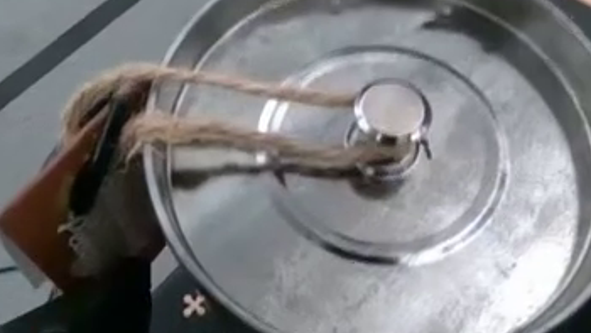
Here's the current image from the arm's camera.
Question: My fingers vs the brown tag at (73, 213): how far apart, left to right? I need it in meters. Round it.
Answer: left by 0.05 meters

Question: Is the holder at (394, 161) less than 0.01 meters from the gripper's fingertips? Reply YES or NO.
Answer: NO

